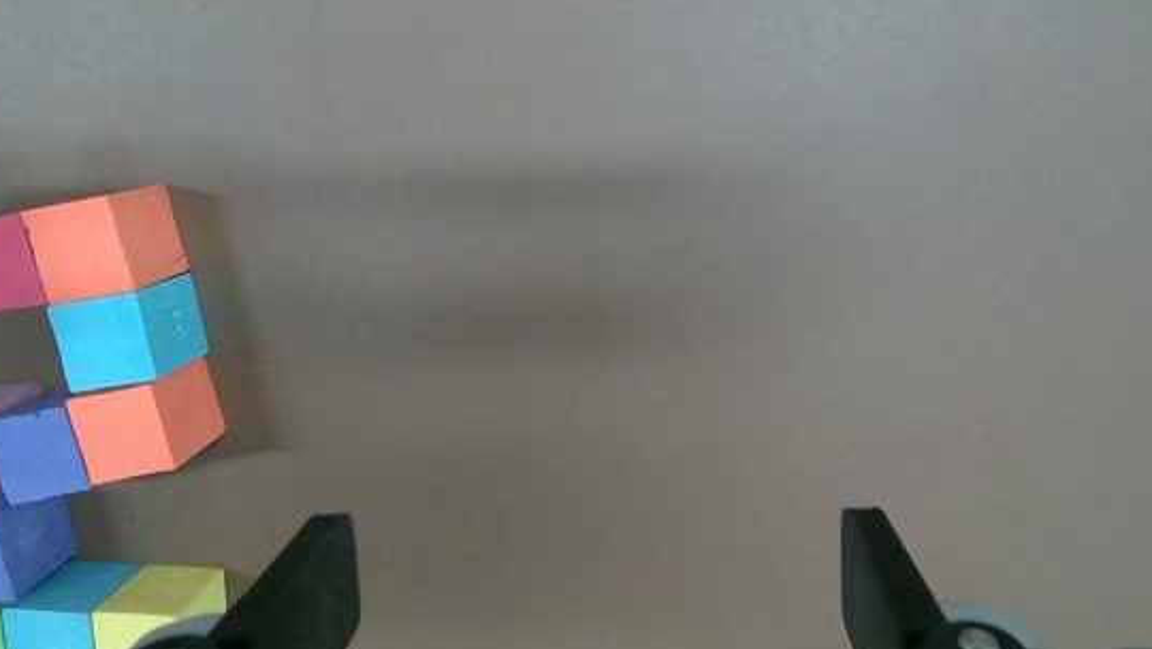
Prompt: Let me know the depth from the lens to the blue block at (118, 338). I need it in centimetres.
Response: 51.9 centimetres.

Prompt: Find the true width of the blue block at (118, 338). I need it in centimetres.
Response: 5.6 centimetres.

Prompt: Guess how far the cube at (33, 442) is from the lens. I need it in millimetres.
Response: 532 millimetres.

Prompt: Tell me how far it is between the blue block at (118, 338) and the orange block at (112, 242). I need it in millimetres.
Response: 61 millimetres.

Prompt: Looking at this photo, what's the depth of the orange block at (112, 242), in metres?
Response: 0.512 metres.

